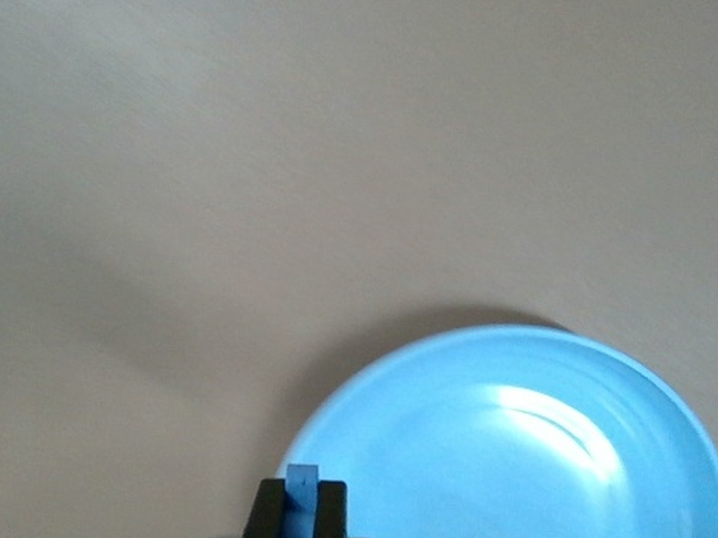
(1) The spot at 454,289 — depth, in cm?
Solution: Somewhere near 26.0 cm.
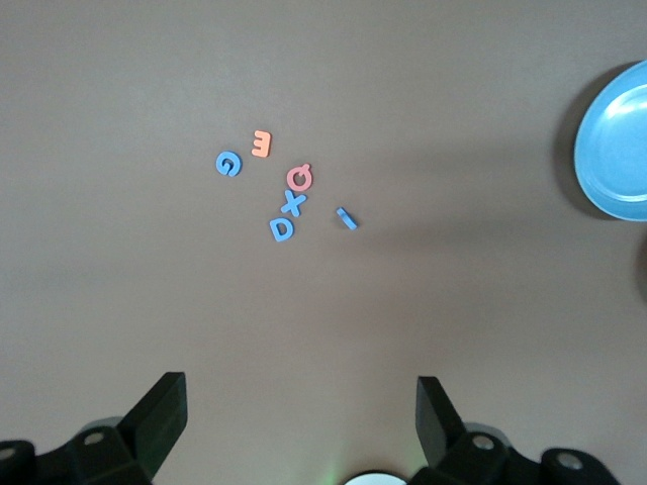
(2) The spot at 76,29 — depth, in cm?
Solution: Somewhere near 48.5 cm.
